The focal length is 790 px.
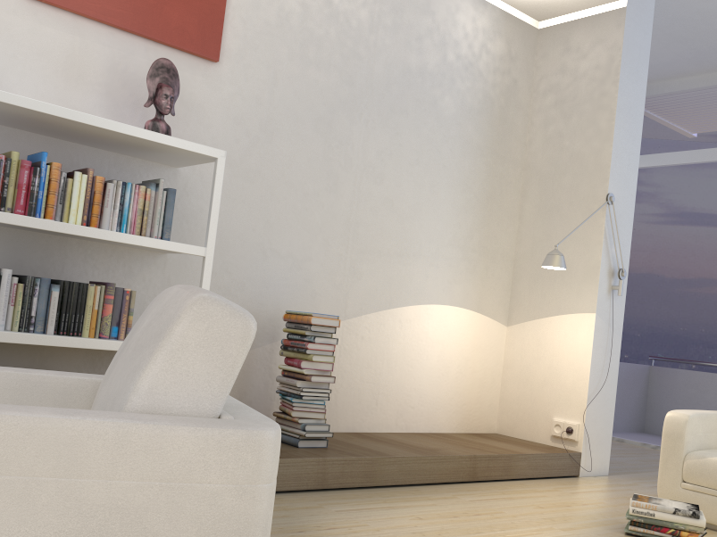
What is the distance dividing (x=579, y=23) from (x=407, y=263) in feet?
7.23

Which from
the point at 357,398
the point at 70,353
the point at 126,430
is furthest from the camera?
the point at 357,398

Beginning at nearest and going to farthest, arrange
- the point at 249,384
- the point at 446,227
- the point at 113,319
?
the point at 113,319 < the point at 249,384 < the point at 446,227

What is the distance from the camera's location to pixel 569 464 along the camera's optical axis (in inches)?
204

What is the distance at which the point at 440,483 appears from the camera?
14.4ft

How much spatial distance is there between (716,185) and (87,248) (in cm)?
1004

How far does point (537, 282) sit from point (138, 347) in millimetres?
4307

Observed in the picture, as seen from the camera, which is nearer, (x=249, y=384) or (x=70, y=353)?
(x=70, y=353)

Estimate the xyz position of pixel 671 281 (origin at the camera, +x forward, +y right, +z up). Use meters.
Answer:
(11.40, 4.42, -0.19)

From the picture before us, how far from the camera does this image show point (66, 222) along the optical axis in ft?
10.7

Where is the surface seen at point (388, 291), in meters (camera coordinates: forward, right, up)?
(5.05, 0.19, -0.15)

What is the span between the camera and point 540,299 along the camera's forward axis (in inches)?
223

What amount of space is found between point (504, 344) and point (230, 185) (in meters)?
2.57

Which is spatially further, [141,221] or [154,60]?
[154,60]

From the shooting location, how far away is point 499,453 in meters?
4.72

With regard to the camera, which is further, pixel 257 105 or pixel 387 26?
pixel 387 26

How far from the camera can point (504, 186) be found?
5801 mm

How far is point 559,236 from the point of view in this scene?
18.5 feet

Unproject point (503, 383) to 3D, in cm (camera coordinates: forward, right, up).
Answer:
(581, 105, -84)

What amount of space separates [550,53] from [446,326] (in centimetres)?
218

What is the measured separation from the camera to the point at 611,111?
5.46 m

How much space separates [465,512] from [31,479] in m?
2.69

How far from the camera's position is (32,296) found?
3.18 meters
